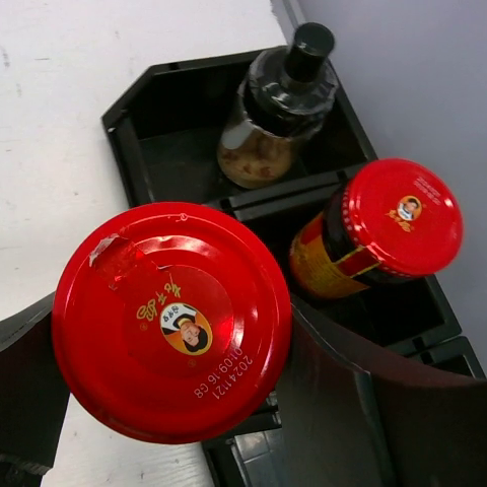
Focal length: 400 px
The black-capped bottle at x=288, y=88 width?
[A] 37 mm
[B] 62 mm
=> B
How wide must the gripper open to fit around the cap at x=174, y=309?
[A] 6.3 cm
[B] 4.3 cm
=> A
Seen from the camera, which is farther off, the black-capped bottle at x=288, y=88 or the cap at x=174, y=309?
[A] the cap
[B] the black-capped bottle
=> B
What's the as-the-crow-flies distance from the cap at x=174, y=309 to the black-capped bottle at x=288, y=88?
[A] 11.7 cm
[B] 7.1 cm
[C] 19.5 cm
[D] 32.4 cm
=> C
